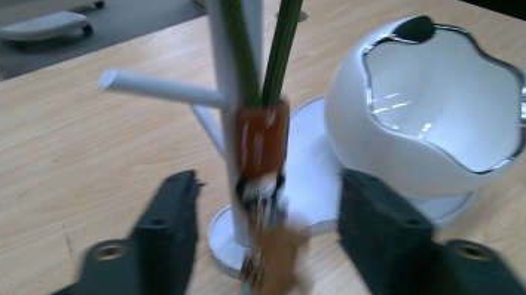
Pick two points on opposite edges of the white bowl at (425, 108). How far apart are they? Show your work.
Actual span ≈ 12.6 cm
Edges: (340, 66), (519, 154)
Span in pixels = √((519 − 340)² + (154 − 66)²) = 199 px
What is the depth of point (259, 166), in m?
0.148
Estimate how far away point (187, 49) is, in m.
0.437
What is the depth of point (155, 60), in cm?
42.3
